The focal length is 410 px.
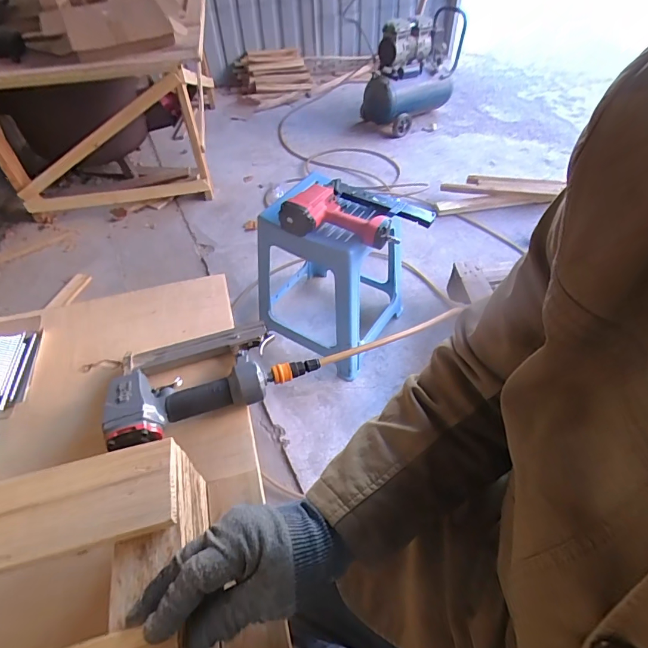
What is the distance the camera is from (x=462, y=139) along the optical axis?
203.2cm

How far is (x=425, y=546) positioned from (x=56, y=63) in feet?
5.308

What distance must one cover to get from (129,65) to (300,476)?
1321 mm

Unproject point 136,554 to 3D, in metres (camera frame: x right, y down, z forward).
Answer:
(-0.154, 0.189, 0.339)

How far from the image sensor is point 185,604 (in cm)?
28.6

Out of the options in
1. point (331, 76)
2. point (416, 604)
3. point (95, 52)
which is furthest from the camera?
point (331, 76)

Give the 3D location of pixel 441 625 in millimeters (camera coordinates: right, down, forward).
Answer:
(107, 275, 375)

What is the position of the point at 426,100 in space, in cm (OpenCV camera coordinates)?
(51.7, -112.9, 208.4)

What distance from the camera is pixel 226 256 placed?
156.3 centimetres

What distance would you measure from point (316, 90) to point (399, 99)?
1.402 feet

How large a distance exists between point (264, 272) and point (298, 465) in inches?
20.96

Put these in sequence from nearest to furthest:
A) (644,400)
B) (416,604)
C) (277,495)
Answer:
(644,400) < (416,604) < (277,495)

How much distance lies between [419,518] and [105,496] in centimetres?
27.1

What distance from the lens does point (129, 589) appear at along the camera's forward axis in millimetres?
323

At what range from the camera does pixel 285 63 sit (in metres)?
1.935

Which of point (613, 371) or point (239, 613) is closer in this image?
point (613, 371)

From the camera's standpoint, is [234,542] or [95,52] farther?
[95,52]

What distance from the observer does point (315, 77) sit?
207.7cm

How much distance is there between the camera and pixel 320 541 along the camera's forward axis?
1.073 ft

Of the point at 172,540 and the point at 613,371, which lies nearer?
the point at 613,371

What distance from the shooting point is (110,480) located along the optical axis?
0.363m

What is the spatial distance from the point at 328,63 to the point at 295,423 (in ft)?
6.159

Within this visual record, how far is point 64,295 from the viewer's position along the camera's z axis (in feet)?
4.882
